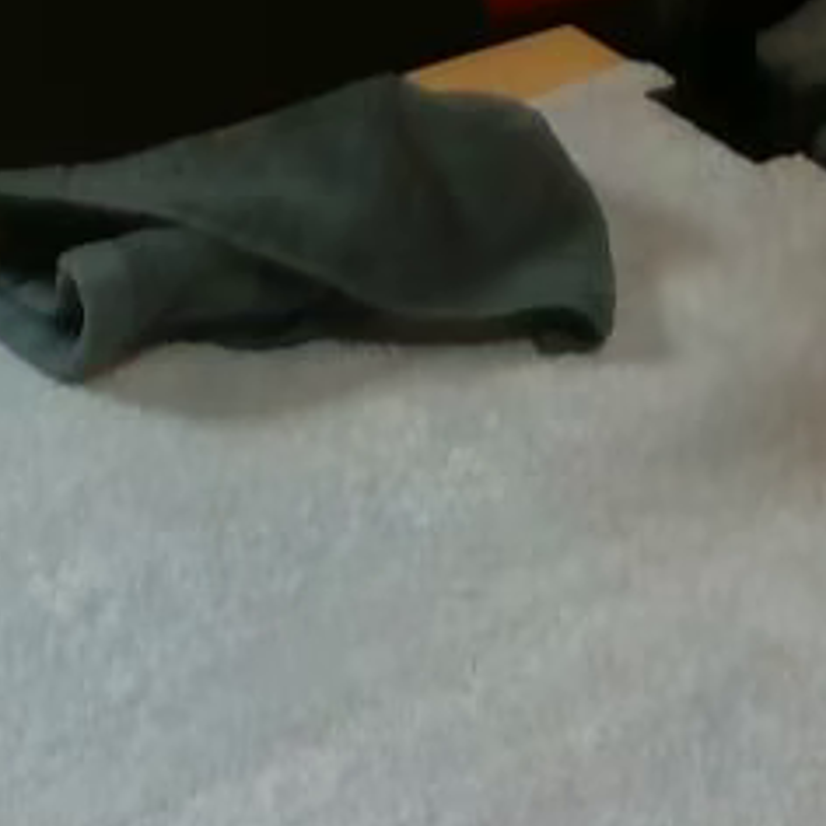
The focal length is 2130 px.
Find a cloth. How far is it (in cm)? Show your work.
Position in the image: (393, 211)
Endpoints: (261, 121), (275, 344)
Span in pixels = √((275 - 261)² + (344 - 121)²) = 223 px
Physical span ≈ 7.2 cm
Distance = focal length × physical span / span in pixels = 2130 × 7.2 / 223 = 68.8 cm
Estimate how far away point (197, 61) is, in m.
0.835
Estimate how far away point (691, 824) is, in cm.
51.6
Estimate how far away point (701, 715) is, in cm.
54.4
